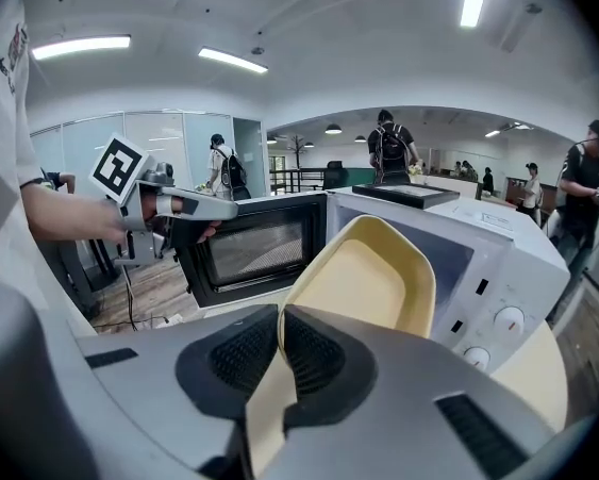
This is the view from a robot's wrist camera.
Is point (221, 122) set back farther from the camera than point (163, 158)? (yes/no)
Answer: yes
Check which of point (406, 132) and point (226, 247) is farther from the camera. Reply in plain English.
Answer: The more distant is point (406, 132).
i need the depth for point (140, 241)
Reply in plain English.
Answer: Estimated at 0.15 m.
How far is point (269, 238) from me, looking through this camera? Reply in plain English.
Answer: 0.37 m or so.
